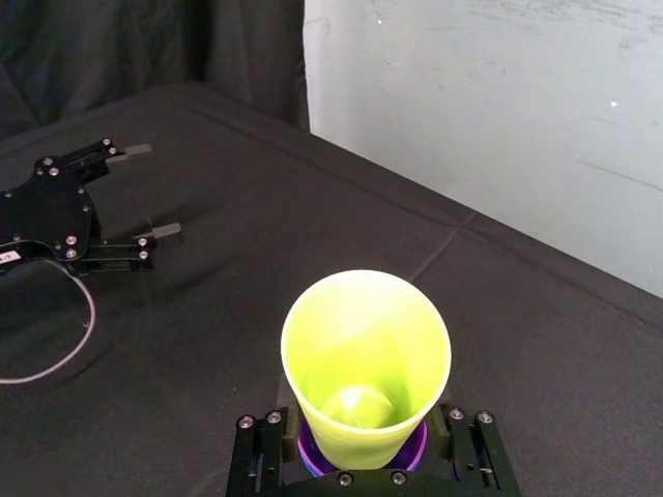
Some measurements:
what's the gap in depth from the spot at x=414, y=360 to the spot at x=486, y=159
[1] 101.7 centimetres [2] 53.6 centimetres [3] 192.9 centimetres [4] 365.8 centimetres
-> [2] 53.6 centimetres
what's the gap in depth from the spot at x=555, y=291 to the spot at x=244, y=79
[1] 28.9 centimetres [2] 43.1 centimetres
-> [2] 43.1 centimetres
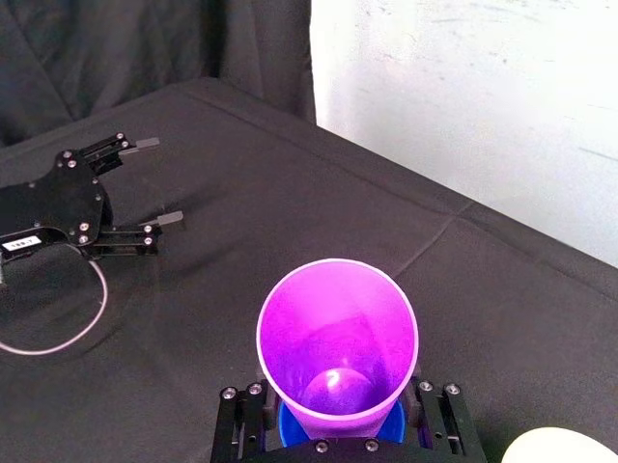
what's the gap in depth from the spot at x=399, y=238 to the spot at x=357, y=177
[1] 8.0 centimetres [2] 12.7 centimetres
-> [1] 8.0 centimetres
what's the gap in depth from the spot at x=229, y=367 to the spot at x=212, y=161
[1] 14.2 centimetres [2] 21.5 centimetres
-> [2] 21.5 centimetres
